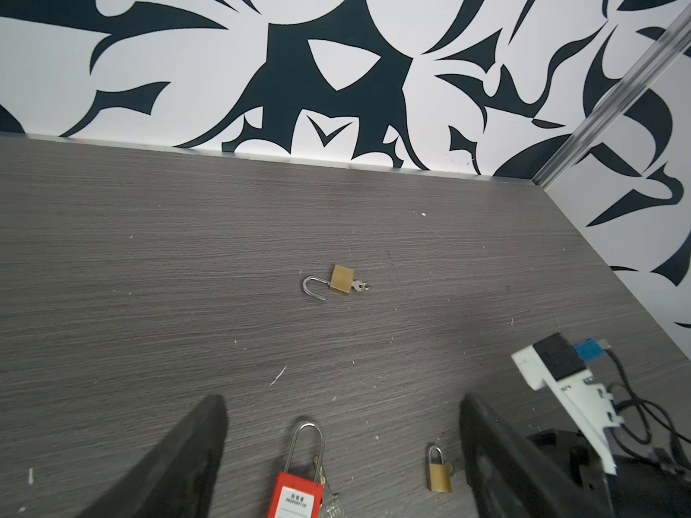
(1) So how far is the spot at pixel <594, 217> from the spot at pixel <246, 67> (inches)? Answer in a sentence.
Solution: It's about 30.9 in.
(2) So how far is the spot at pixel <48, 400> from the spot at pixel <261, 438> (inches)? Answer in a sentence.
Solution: It's about 7.0 in.
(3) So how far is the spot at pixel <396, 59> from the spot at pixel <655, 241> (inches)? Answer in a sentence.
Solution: It's about 23.9 in.
